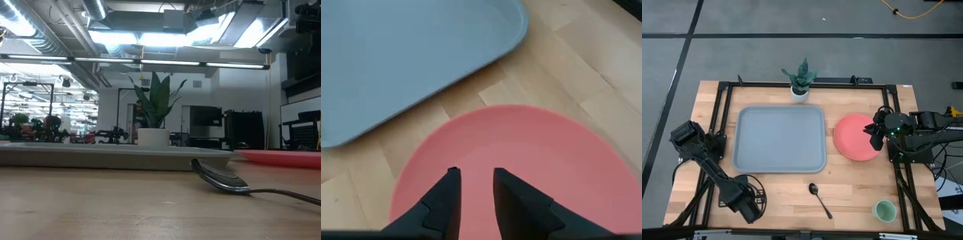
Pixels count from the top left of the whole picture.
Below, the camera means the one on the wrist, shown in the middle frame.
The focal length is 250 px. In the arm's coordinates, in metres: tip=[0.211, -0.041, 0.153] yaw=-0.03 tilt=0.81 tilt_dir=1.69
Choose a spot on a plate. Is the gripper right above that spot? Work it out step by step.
Plate: at (567, 172)
Going straight down, the gripper lands at: (487, 224)
Error right in the picture ≈ 0.089 m
Error up in the picture ≈ 0.052 m
Picture right, in the arm's axes = (cos(yaw), sin(yaw)) = (cos(-0.03), sin(-0.03)) = (1.000, -0.030)
Picture up, in the arm's axes = (-sin(yaw), cos(yaw)) = (0.030, 1.000)
Move = error right × picture right + error up × picture up = 0.089 × (1.000, -0.030) + 0.052 × (0.030, 1.000) = (0.091, 0.049) m
New position = tip + move = (0.211, -0.041) + (0.091, 0.049) = (0.302, 0.008) m
Distance to move = √(0.091² + 0.049²) = 0.103 m
Lined up (within 0.02 m)? 0.103 ≥ 0.02, so no
